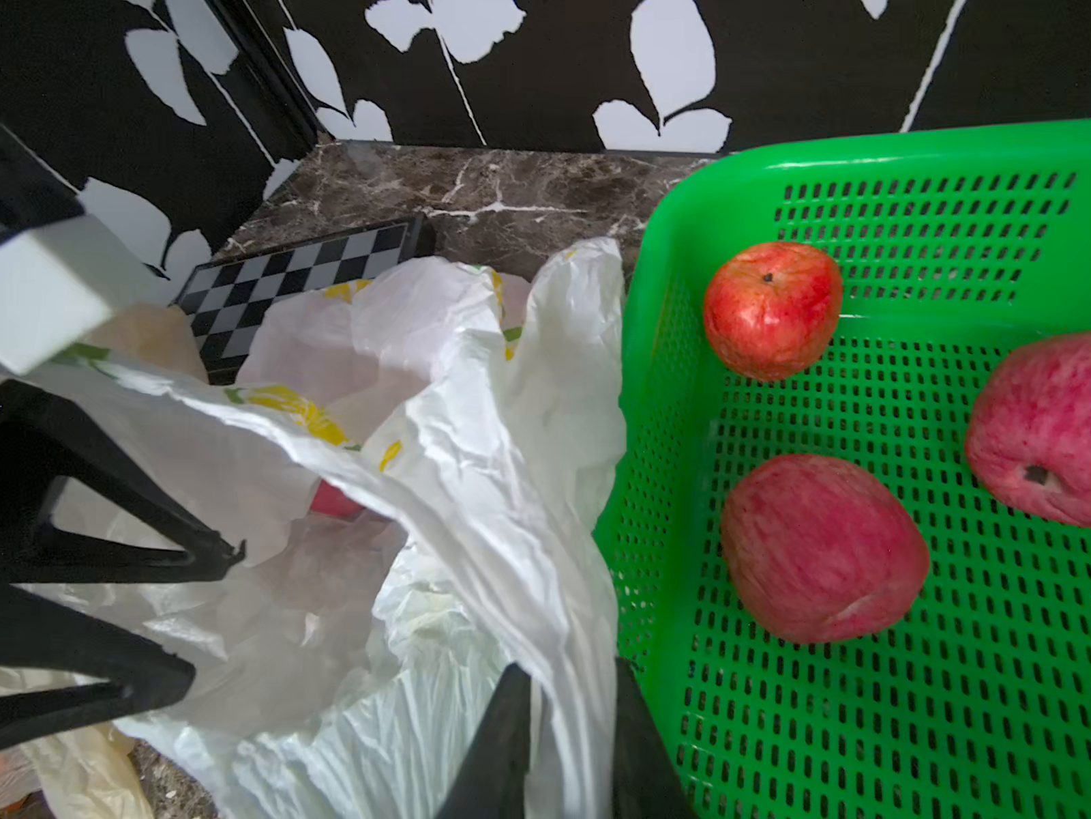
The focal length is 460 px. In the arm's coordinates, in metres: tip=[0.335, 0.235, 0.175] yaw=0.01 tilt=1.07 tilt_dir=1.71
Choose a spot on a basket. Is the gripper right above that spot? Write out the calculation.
Basket: at (903, 153)
Where the gripper would land: (582, 686)
Gap right in the image ≈ 0.163 m
Gap up in the image ≈ 0.229 m
Image right, in the arm's axes = (cos(yaw), sin(yaw)) = (cos(0.01), sin(0.01)) = (1.000, 0.010)
Image up, in the arm's axes = (-sin(yaw), cos(yaw)) = (-0.010, 1.000)
Move = gap right · image right + gap up · image up = 0.163 · (1.000, 0.010) + 0.229 · (-0.010, 1.000) = (0.161, 0.231) m
New position = tip + move = (0.335, 0.235) + (0.161, 0.231) = (0.496, 0.466) m
Distance to move = √(0.161² + 0.231²) = 0.282 m
Lined up (within 0.02 m)? 0.282 ≥ 0.02, so no
